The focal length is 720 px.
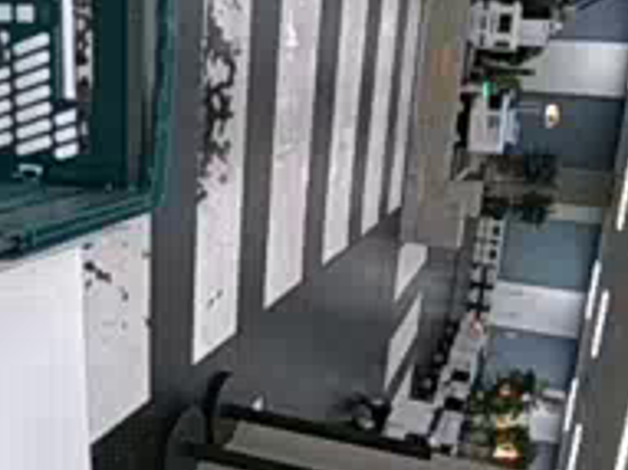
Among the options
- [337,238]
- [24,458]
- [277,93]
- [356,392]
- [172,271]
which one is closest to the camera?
[24,458]

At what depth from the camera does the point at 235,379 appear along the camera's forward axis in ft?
10.10

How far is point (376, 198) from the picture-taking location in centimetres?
546.0

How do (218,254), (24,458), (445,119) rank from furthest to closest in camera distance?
(445,119) → (218,254) → (24,458)

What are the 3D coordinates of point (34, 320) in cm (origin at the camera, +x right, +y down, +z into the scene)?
(-21.7, 6.6, 53.8)

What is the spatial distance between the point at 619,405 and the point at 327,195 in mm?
6966

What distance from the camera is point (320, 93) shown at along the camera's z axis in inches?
145.99

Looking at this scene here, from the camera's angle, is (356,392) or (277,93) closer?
(277,93)

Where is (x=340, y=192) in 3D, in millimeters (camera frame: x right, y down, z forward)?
(149, -252, 4361)

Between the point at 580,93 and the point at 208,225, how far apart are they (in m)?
13.26

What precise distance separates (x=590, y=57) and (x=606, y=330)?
18.625 ft

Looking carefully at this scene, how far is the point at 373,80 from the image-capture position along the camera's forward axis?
4.77 m

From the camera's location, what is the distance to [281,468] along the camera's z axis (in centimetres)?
243.6

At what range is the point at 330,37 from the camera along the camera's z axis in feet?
12.26

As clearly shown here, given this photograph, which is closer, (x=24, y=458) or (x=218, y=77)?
(x=24, y=458)

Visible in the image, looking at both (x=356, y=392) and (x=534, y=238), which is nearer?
(x=356, y=392)

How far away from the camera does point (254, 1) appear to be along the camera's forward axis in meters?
2.77

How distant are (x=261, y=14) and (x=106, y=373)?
1549 mm

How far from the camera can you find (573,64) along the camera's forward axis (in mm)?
14349

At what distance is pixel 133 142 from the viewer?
15.00 inches

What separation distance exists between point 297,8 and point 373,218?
240.3 cm

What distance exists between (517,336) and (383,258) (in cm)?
1036.6

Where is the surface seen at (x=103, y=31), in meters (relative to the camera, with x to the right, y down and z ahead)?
(-0.111, -0.107, 0.376)
